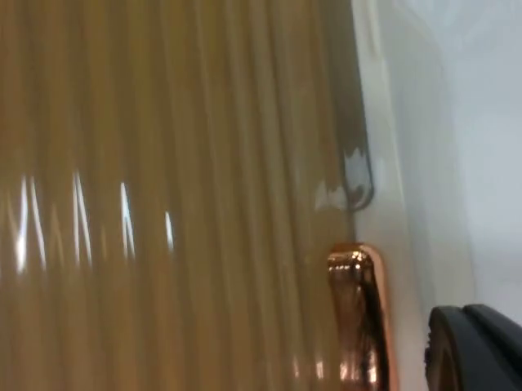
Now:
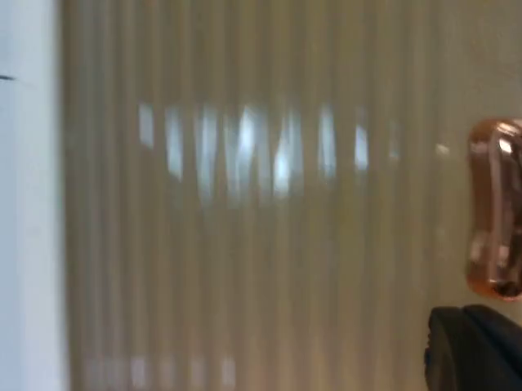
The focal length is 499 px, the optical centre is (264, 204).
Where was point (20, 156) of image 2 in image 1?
out of view
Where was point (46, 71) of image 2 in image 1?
out of view
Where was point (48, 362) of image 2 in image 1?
out of view
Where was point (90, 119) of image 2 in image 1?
out of view
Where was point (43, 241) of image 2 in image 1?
out of view
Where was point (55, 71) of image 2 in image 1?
out of view
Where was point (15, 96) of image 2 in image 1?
out of view
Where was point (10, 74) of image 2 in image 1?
out of view
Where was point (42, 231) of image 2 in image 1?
out of view
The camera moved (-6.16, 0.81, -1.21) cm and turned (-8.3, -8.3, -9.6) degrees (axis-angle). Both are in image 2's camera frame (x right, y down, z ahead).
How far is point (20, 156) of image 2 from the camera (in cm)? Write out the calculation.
Match in image 1: out of view, so can't triangulate
Depth by eye: about 43.6 cm
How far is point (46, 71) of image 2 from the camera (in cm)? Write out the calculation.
Match in image 1: out of view, so can't triangulate
Depth by eye: about 42.9 cm
